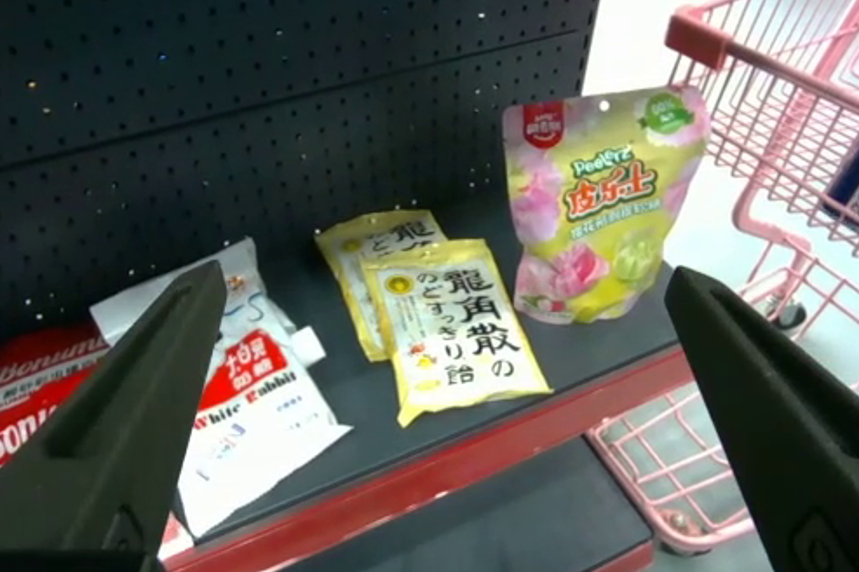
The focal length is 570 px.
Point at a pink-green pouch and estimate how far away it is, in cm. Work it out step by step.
Position in the image: (605, 206)
Edge pixels: (604, 95), (618, 316)
Size in pixels = √((618 - 604)² + (316 - 95)²) = 221 px
Physical size ≈ 20.3 cm
Depth = focal length × physical size / size in pixels = 570 × 20.3 / 221 = 52.4 cm
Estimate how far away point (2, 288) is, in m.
0.526
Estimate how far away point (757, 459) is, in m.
0.096
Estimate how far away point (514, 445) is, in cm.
49.3
